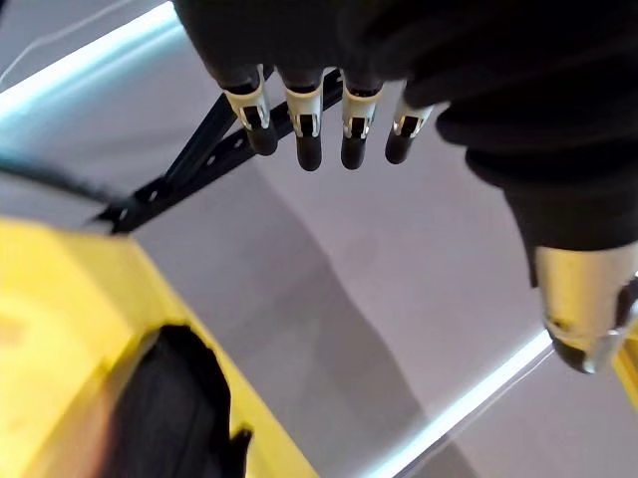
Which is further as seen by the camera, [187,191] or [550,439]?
[550,439]

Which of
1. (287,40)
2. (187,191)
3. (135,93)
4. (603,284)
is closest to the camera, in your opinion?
(287,40)

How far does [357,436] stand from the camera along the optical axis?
0.824 m

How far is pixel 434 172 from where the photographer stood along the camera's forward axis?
0.824 m

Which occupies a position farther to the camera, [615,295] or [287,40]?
[615,295]

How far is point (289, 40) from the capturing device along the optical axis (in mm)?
66

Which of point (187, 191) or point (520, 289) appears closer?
point (187, 191)

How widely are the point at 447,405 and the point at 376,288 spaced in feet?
1.238

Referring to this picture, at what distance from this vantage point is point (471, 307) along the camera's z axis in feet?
2.773

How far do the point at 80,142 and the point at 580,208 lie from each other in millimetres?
896

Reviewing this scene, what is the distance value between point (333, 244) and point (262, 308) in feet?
0.792

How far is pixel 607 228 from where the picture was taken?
0.404ft

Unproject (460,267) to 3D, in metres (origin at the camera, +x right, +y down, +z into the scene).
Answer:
(0.358, 0.028, 0.838)

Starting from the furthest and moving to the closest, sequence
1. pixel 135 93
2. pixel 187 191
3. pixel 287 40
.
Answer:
pixel 135 93 > pixel 187 191 > pixel 287 40

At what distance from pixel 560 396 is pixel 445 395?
0.324m

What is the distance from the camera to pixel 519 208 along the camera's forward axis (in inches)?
5.21

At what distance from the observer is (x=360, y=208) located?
80.7 cm

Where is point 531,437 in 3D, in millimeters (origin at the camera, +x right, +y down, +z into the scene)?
(563, 497, 859)

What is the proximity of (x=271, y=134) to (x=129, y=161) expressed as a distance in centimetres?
68.7

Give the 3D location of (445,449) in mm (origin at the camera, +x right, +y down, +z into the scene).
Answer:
(317, 515, 837)

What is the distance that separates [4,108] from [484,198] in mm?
1149

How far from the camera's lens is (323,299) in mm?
803

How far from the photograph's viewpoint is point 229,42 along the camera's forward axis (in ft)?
0.227
